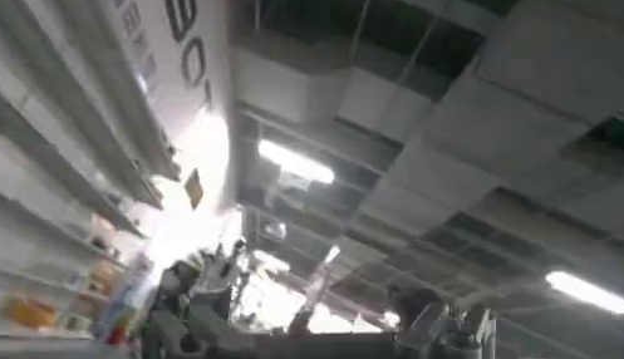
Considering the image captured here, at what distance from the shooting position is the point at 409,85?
5.238m

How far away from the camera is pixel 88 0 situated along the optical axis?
1947mm

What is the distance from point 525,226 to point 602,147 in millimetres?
1955

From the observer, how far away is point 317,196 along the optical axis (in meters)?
9.153

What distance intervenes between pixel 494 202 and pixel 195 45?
4845 mm

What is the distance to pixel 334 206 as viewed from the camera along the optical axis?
903.6cm

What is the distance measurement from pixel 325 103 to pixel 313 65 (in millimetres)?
887

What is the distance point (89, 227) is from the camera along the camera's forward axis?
3.330 meters

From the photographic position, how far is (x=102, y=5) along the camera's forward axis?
1949 millimetres

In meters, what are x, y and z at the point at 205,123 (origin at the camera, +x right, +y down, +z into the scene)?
(-1.425, -0.737, 5.506)

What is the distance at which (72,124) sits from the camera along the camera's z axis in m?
2.581

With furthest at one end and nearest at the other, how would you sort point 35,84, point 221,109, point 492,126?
point 221,109 > point 492,126 > point 35,84

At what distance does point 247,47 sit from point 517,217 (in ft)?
15.166

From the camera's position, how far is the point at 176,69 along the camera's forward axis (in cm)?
392.4

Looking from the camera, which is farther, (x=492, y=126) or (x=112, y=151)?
(x=492, y=126)

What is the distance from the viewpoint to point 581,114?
338.8cm

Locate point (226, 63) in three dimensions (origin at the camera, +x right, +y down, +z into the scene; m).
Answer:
(-1.094, -1.469, 5.307)

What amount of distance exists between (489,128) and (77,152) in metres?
3.611

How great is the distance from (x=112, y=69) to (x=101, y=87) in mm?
283

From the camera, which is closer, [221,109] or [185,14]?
[185,14]

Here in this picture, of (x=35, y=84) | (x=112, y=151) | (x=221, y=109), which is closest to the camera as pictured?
(x=35, y=84)

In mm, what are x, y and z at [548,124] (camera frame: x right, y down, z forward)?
(2054, -472, 3716)
